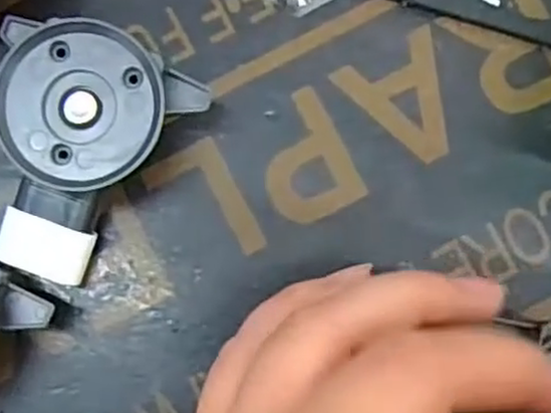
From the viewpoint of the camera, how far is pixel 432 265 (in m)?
0.209

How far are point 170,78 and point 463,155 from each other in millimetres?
86

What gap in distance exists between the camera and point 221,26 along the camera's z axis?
0.700ft

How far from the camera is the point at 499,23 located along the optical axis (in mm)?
219

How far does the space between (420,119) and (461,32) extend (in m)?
0.028

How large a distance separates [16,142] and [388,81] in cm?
10.6

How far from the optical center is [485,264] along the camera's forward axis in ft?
0.685

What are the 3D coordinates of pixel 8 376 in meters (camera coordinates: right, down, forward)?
(-0.075, 0.047, 0.194)

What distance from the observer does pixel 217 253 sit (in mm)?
204

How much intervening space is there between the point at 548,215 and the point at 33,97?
0.472 ft

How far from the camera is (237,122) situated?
0.687 feet

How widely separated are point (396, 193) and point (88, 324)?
0.095 m

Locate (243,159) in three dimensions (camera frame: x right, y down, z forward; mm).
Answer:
(-10, -13, 208)

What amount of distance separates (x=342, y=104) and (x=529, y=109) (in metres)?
0.052

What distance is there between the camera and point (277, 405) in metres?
0.144

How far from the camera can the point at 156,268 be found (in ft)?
0.661

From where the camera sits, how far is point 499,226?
210 mm

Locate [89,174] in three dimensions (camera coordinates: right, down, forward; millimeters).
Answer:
(-47, -8, 178)
